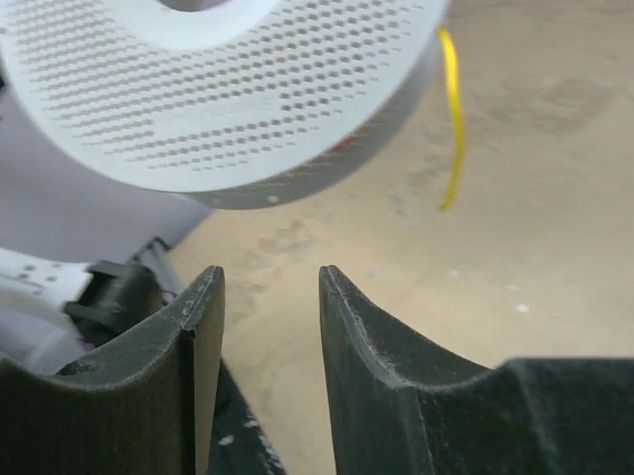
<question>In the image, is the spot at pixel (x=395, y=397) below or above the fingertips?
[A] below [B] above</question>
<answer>A</answer>
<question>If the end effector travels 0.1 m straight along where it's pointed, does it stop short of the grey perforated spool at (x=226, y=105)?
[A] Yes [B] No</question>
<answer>B</answer>
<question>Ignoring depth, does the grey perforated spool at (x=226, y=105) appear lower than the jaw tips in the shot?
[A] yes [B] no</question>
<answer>B</answer>
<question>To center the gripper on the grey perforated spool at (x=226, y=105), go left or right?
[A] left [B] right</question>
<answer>A</answer>
